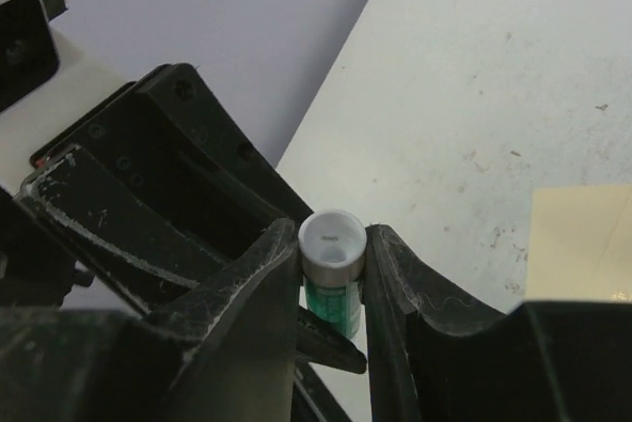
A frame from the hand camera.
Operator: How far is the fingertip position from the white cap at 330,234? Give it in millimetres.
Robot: The distance separating the white cap at 330,234 from the fingertips is 17mm.
